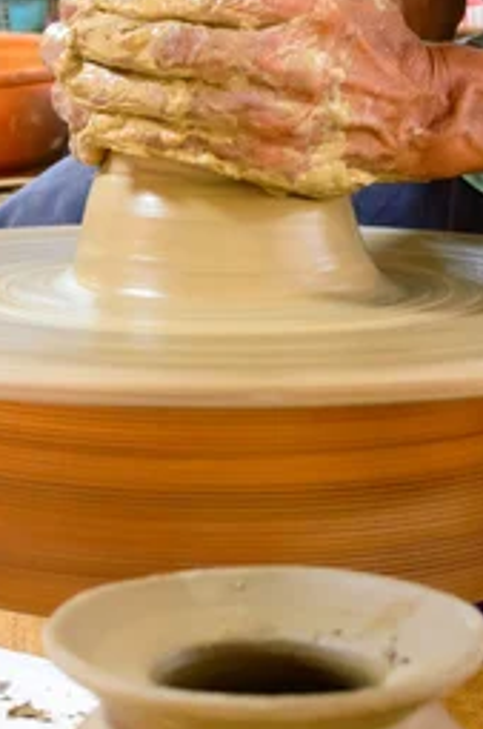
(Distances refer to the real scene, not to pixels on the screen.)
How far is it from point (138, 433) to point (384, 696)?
670 millimetres

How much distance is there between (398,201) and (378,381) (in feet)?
3.51

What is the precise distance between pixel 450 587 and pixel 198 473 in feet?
0.85

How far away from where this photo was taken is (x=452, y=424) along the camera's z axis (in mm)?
1712

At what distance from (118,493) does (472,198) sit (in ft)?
3.46

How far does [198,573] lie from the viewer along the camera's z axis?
1.24 metres

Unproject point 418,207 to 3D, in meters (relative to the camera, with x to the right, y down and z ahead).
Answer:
(0.23, -0.20, 2.62)

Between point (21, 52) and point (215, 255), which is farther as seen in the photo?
point (21, 52)

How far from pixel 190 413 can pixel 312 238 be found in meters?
0.25

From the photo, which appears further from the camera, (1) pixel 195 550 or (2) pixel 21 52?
(2) pixel 21 52

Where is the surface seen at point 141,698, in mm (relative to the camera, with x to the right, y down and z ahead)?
(-51, 170, 1030)

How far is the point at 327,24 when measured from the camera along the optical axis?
1744 millimetres

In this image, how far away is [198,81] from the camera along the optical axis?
172 cm

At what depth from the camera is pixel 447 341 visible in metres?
1.71

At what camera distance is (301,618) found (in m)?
1.19

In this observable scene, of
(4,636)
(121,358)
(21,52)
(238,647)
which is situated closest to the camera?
(238,647)

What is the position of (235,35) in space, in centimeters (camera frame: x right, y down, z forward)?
(0, -28, 171)

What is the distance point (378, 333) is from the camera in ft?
5.69

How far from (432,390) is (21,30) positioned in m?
3.68

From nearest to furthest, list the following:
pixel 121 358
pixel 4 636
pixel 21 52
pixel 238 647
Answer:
1. pixel 238 647
2. pixel 121 358
3. pixel 4 636
4. pixel 21 52

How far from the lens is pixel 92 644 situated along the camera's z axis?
112 cm

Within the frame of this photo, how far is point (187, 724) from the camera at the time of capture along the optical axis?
1.05 meters
